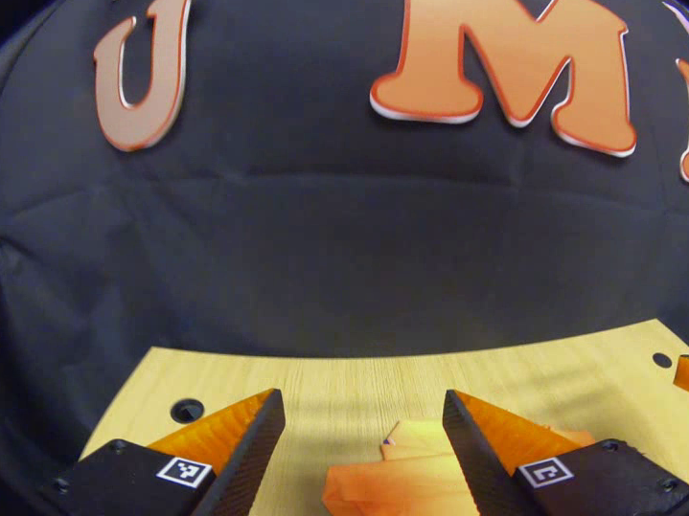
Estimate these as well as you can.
Depth to the point at column 284, row 121, please.
Its depth is about 28.8cm.
Depth to the point at column 558, row 418, please.
Its depth is about 27.9cm.
Depth to the wooden table at column 346, row 388, please.
Its depth is about 39.7cm.
Depth to the point at column 137, row 301, please.
Its depth is about 42.9cm.
